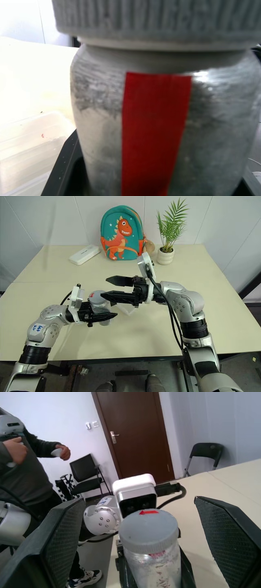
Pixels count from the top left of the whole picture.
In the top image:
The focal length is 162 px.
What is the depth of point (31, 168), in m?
0.213
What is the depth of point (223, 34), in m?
0.048
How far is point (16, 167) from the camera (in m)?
0.212
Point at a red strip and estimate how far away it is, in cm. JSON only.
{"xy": [155, 134], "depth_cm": 5.4}
